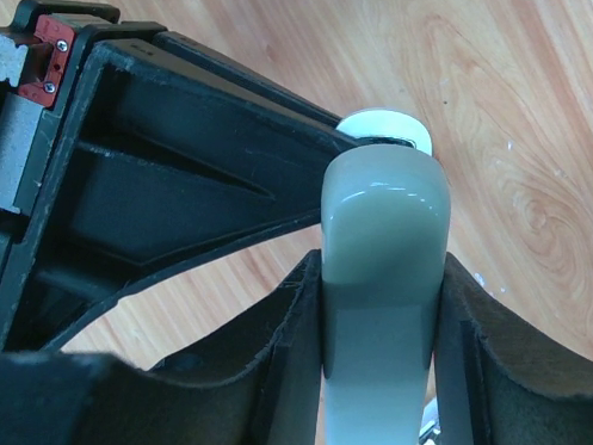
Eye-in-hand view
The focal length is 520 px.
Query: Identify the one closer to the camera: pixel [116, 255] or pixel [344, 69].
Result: pixel [116, 255]
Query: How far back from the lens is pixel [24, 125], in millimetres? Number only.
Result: 128
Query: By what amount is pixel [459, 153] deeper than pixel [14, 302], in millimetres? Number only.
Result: 118
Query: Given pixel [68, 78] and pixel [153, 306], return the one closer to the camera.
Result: pixel [68, 78]
